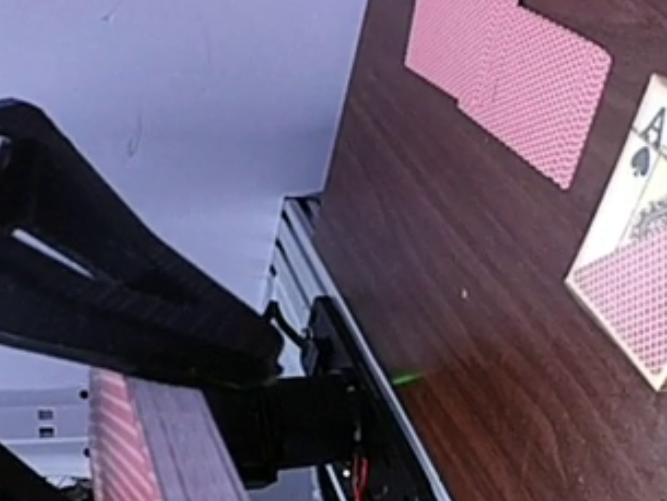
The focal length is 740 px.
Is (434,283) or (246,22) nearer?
(434,283)

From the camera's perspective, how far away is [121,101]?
1.816 ft

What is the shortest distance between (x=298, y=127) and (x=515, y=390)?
0.339 meters

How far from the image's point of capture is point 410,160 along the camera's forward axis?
1.477 feet

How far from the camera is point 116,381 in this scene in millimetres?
114

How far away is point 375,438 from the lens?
47.1 cm

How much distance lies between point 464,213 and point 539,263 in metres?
0.069

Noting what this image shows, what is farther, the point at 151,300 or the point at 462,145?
the point at 462,145

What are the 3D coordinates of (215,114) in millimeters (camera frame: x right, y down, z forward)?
(-94, -109, 587)

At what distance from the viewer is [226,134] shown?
1.974ft

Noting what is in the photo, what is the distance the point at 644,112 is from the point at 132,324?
20.8 cm

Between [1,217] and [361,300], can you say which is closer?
[1,217]

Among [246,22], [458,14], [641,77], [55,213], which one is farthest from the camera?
[246,22]

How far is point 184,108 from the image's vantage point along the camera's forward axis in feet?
1.887

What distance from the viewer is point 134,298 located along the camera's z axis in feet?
0.358

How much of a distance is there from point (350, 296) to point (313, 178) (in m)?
0.160

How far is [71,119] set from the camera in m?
0.547

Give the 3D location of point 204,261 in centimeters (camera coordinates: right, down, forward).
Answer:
(-11.8, 1.0, 67.4)

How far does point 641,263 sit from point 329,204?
34.0 centimetres

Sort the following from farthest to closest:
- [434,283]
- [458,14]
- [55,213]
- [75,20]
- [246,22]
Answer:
1. [246,22]
2. [75,20]
3. [434,283]
4. [458,14]
5. [55,213]

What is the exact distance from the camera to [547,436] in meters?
0.327

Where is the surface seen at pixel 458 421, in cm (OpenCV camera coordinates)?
(6.9, 9.3, 39.8)

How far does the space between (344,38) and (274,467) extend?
1.088ft
